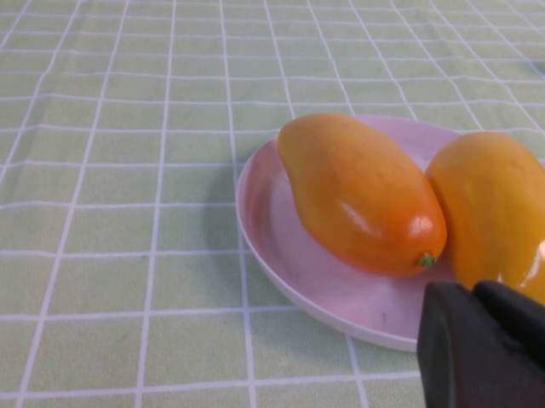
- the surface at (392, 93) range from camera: 0.439 m.
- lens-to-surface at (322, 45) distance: 0.499 m.
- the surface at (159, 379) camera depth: 0.230 m.
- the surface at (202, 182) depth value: 0.334 m.
